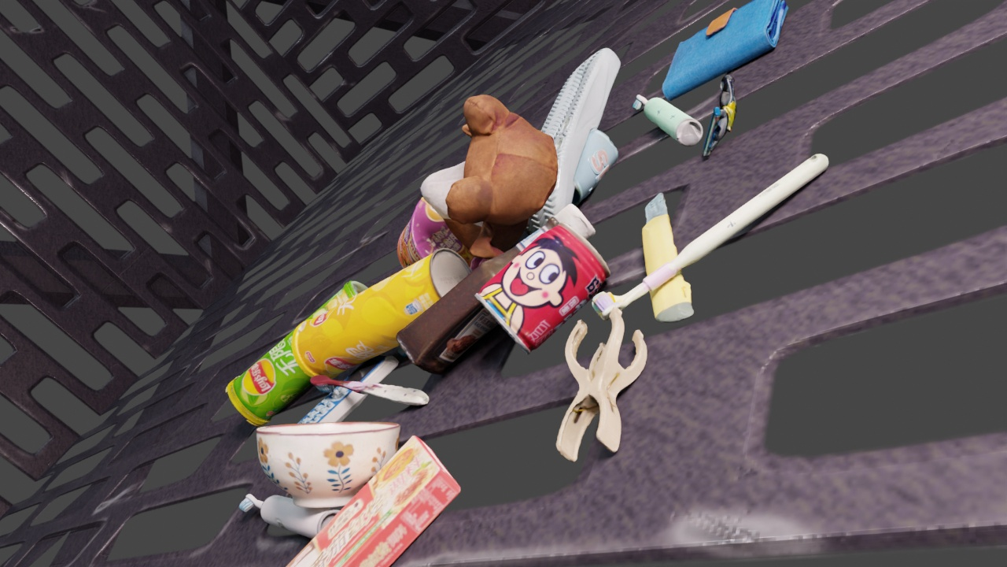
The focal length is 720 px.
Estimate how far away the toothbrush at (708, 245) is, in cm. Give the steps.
Edge pixels: (595, 311), (829, 161)
Physical size across the view ≈ 19.1 cm
Apparent size = √((829 - 595)² + (311 - 161)²) = 278 px
Depth = focal length · physical size / apparent size = 720 · 19.1 / 278 = 49.5 cm
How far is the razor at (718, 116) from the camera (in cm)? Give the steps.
Edge pixels: (729, 73), (706, 158)
Physical size across the view ≈ 8.3 cm
Apparent size = √((729 - 706)² + (158 - 73)²) = 88 px
Depth = focal length · physical size / apparent size = 720 · 8.3 / 88 = 67.9 cm
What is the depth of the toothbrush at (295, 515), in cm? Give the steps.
Edge pixels: (239, 503), (326, 524)
Physical size across the view ≈ 7.9 cm
Apparent size = √((326 - 239)² + (524 - 503)²) = 89 px
Depth = focal length · physical size / apparent size = 720 · 7.9 / 89 = 63.9 cm
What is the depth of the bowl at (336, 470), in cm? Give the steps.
Edge pixels: (257, 453), (397, 448)
Physical size across the view ≈ 11.3 cm
Apparent size = √((397 - 257)² + (453 - 448)²) = 140 px
Depth = focal length · physical size / apparent size = 720 · 11.3 / 140 = 58.1 cm
